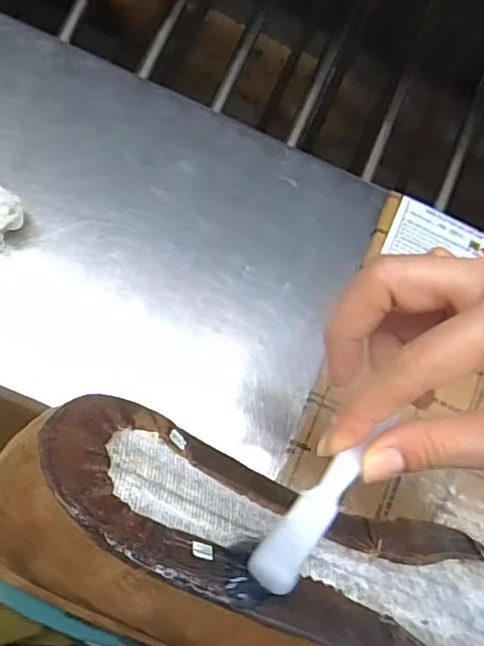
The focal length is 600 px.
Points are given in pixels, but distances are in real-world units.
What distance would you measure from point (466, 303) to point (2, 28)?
381 millimetres

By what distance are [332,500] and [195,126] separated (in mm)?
315

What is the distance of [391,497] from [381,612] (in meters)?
0.185

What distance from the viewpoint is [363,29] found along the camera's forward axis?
3.096 feet

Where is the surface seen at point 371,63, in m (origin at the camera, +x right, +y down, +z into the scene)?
(0.174, -0.348, 0.927)

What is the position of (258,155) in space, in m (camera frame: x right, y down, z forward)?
(0.009, -0.111, 0.440)

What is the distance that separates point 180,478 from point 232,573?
0.119 ft

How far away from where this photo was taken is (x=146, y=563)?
0.163 metres

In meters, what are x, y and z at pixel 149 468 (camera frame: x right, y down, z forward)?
(-0.030, 0.048, 0.187)

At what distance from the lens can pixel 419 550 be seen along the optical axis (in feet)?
0.791

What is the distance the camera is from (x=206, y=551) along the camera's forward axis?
0.176m

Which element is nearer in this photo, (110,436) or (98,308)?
(110,436)

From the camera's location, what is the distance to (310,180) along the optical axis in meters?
0.446

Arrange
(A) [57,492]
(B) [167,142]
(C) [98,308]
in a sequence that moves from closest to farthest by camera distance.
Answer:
(A) [57,492] → (C) [98,308] → (B) [167,142]

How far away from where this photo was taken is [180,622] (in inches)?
6.70

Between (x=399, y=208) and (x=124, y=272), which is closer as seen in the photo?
(x=124, y=272)

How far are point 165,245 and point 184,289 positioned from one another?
32mm

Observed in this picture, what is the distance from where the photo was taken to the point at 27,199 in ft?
1.306

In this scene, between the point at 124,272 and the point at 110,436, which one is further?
the point at 124,272

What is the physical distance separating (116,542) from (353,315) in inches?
4.58

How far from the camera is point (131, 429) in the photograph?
0.647 feet

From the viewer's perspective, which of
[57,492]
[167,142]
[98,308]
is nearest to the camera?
[57,492]

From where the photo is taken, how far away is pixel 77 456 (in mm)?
170
